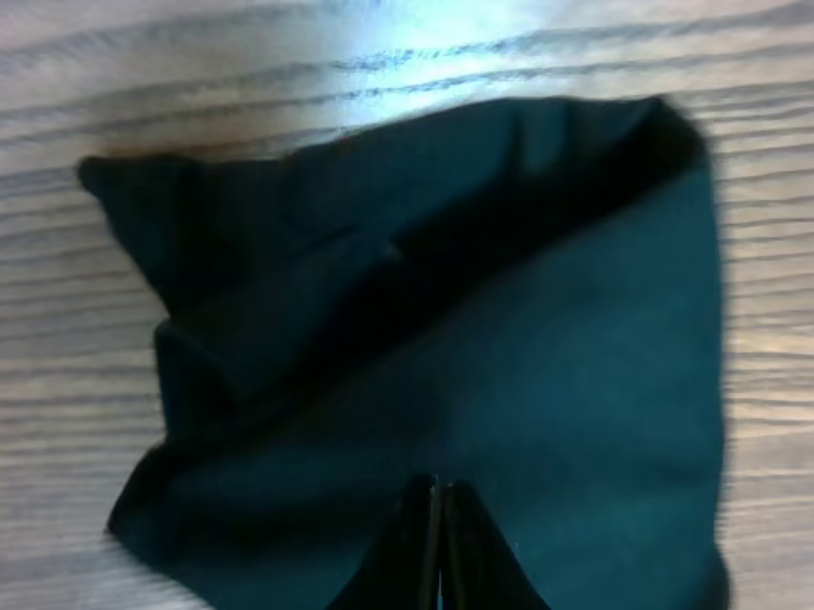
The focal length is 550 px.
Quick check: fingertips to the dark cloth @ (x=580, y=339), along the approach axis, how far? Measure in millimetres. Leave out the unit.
103
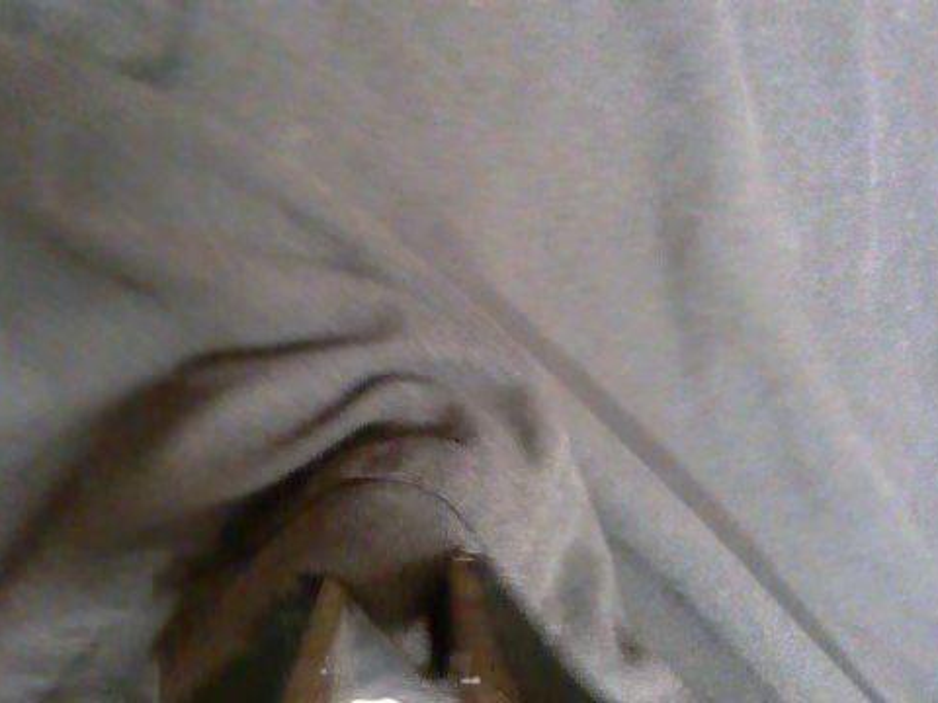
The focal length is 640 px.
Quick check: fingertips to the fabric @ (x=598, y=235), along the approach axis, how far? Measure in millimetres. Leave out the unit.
98
